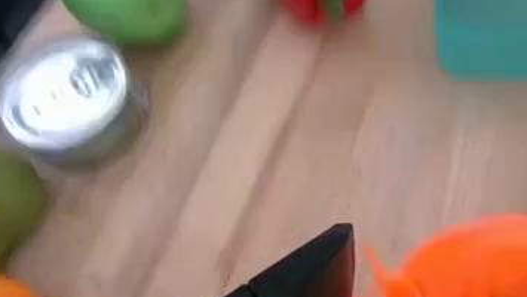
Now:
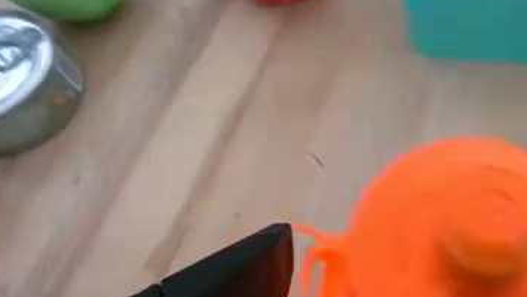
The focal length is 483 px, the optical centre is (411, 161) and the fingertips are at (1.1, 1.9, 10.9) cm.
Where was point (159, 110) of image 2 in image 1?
[217, 125]
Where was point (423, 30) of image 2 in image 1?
[453, 55]
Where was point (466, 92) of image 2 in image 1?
[490, 110]
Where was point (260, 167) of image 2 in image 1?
[308, 176]
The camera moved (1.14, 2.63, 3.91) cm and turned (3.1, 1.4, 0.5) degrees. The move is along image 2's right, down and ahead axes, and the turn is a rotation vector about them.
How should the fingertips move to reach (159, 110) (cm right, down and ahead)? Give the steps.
Same point in image 1: (217, 125)
Lens distortion: small
Without the rotation = (217, 125) rotated by (-3.1, -1.4, -0.5) degrees = (203, 153)
Parallax in x = 203 - 159 = 44 px
Pixels from centre = 203 - 411 = -208 px
Depth = (focal length · move right - pixels from centre · move ahead) / parallax = (483 · 1.14 - (-208) · 3.91) / 44 = (550.62 - (-813.28)) / 44 = 1363.9 / 44 = 31.0 cm
Right of the camera ≈ -16.4 cm
Down from the camera ≈ -3.3 cm
Offset = (right, down, depth) - fingertips = (-16.4, -3.3, 31.0) - (1.1, 1.9, 10.9) = (-17.5, -5.2, 20.1) cm
Between the fingers? no
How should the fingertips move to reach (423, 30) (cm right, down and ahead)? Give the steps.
Same point in image 1: (453, 55)
Lens distortion: small
Without the rotation = (453, 55) rotated by (-3.1, -1.4, -0.5) degrees = (440, 82)
Parallax in y = 82 - 30 = 52 px
Pixels from centre = 82 - 161 = -79 px
Depth = (focal length · move down - pixels from centre · move ahead) / parallax = (483 · 2.63 - (-79) · 3.91) / 52 = (1270.29 - (-308.89)) / 52 = 1579.18 / 52 = 30.4 cm
Right of the camera = (x - centre x) · depth / focal length = (423 - 411) · 30.4 / 483 = 0.8 cm
Down from the camera = (y - centre y) · depth / focal length = (30 - 161) · 30.4 / 483 = -8.2 cm
Offset = (right, down, depth) - fingertips = (0.8, -8.2, 30.4) - (1.1, 1.9, 10.9) = (-0.3, -10.1, 19.5) cm
Between the fingers? no
